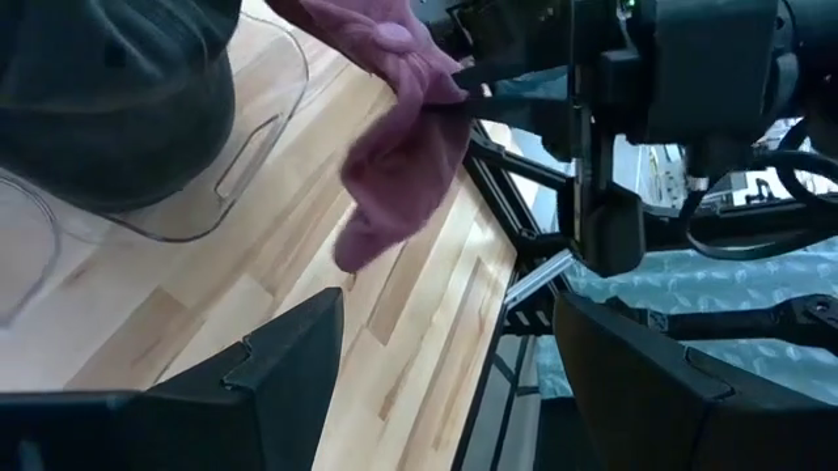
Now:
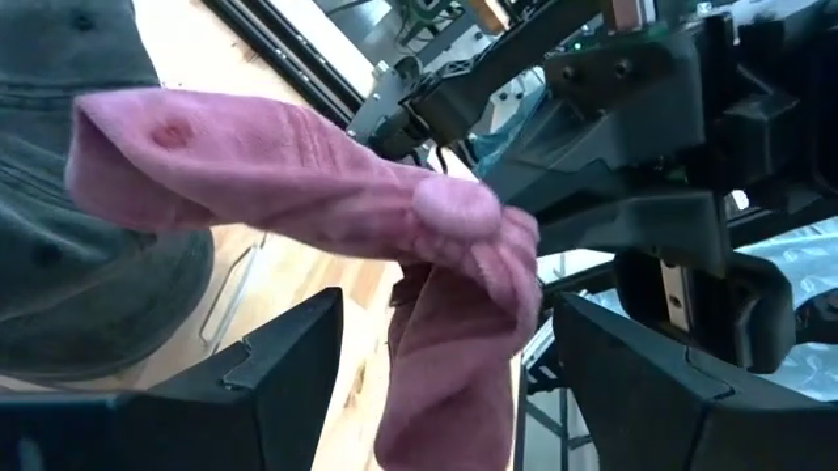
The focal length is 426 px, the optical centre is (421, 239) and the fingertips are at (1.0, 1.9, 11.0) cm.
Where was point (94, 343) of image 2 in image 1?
[114, 172]
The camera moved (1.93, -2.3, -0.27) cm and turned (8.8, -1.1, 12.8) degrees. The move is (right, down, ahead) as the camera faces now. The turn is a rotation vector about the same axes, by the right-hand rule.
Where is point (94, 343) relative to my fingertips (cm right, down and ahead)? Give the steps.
In image 1: (114, 172)
Lens distortion: small
Corrected for the turn = (114, 172) rotated by (-8.8, 1.1, -12.8) degrees = (126, 305)
Parallax in y = 305 - 343 = -38 px
Pixels from centre = 305 - 239 = 66 px
Depth = (focal length × move down - pixels from centre × move ahead) / parallax = (426 × (-2.3) - 66 × (-0.27)) / (-38) = (-979.8 - (-17.82)) / (-38) = -961.98 / (-38) = 25.3 cm
Right of the camera ≈ -19.7 cm
Down from the camera ≈ 6.2 cm
From the fingertips = (right, down, depth) - fingertips = (-19.7, 6.2, 25.3) - (1.0, 1.9, 11.0) = (-20.7, 4.3, 14.3) cm
Would the fingertips close on that exact spot? no
